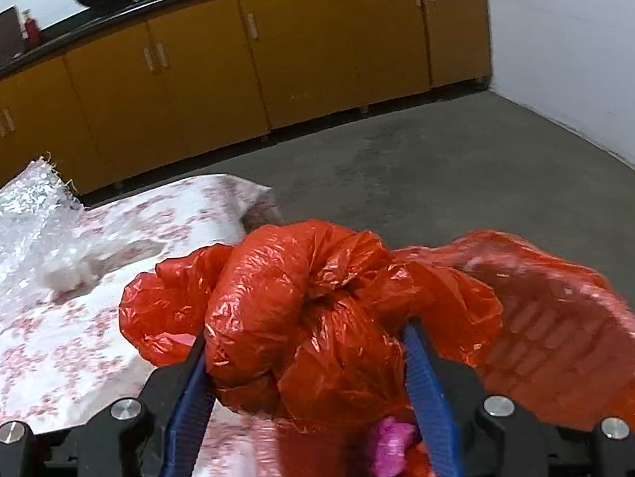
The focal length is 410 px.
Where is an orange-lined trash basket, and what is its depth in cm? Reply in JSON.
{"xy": [572, 352], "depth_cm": 28.5}
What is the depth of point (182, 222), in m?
0.46
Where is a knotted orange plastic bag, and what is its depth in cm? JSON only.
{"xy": [301, 310], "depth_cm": 10.8}
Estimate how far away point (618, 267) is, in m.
0.86
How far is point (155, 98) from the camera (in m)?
1.56
